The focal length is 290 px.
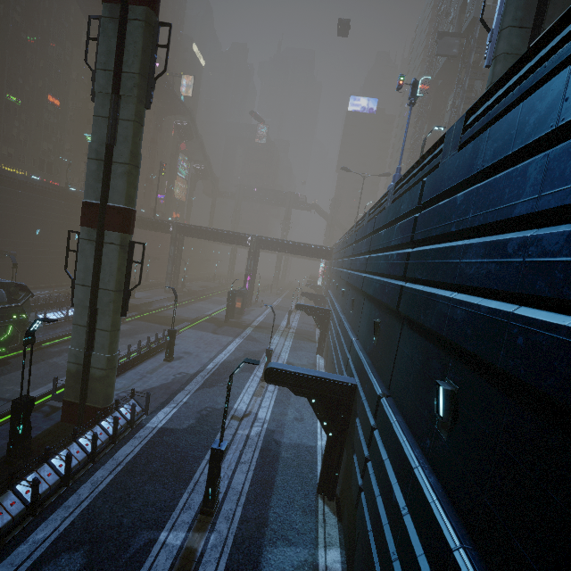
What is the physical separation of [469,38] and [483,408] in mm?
50657

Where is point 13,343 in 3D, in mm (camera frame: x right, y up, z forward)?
(-18793, -3981, 19750)

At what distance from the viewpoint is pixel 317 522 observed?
1037 centimetres

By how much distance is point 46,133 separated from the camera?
4662 cm

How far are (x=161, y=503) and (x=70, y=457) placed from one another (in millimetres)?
3565

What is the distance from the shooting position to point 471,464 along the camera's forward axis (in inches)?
156

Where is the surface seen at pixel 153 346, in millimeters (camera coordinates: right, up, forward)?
(-10313, -4790, 22375)

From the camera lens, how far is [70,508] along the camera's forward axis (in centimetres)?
938

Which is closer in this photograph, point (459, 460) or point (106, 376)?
point (459, 460)

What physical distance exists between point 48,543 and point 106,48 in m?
17.5

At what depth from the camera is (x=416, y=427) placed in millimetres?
5852

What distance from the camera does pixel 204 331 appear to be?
3098 centimetres

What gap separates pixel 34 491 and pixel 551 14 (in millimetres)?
23210

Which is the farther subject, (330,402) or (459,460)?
(330,402)

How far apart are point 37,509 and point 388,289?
13.2 m

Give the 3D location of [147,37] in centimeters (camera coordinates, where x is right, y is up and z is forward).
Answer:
(-559, 1008, 1158)

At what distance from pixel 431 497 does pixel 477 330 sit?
2.79m

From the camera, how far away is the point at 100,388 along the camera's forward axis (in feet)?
42.2

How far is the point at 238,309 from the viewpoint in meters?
41.8

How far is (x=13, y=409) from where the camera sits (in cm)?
1041

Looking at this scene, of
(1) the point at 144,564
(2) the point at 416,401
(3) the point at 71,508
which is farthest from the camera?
(3) the point at 71,508

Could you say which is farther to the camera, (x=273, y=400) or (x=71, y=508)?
(x=273, y=400)

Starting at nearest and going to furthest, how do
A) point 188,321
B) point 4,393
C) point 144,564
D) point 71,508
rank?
point 144,564
point 71,508
point 4,393
point 188,321
